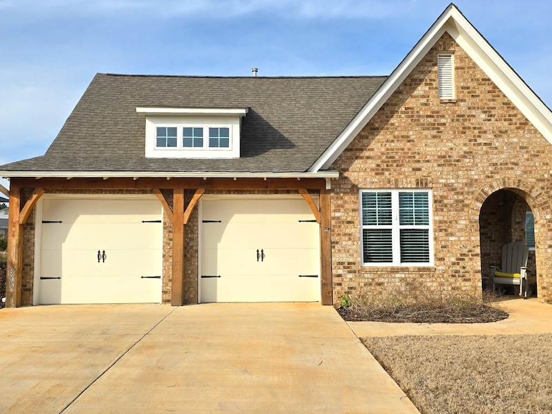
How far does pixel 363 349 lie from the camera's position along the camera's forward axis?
6.86m

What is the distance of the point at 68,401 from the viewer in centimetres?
478

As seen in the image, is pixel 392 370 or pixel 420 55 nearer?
pixel 392 370

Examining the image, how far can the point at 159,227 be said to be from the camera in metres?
11.3

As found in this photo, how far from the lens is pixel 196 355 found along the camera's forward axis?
648 centimetres

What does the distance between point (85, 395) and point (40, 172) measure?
686cm

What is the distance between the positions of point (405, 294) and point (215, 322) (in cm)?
433

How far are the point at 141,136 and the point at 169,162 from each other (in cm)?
179

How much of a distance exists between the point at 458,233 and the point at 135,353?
7.57 metres

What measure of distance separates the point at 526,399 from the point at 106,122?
38.8ft

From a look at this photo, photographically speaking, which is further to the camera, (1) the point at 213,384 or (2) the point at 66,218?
(2) the point at 66,218

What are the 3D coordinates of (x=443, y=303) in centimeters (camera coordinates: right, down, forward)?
(346, 199, 977)

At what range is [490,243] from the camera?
43.0ft

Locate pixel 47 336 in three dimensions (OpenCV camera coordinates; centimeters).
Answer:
(-368, 209, 762)

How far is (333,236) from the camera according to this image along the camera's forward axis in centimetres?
1077

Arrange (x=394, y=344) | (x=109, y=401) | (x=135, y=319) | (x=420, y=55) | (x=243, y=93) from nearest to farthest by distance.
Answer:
(x=109, y=401) → (x=394, y=344) → (x=135, y=319) → (x=420, y=55) → (x=243, y=93)

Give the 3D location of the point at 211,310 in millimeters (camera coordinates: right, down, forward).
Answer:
(-1377, 2204, 10080)

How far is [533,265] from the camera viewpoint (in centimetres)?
1269

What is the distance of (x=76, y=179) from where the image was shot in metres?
11.0

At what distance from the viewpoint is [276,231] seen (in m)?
11.4

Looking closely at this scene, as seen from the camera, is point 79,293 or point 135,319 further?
point 79,293

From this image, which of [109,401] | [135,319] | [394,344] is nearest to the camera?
[109,401]

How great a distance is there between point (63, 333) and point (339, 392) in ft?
16.6
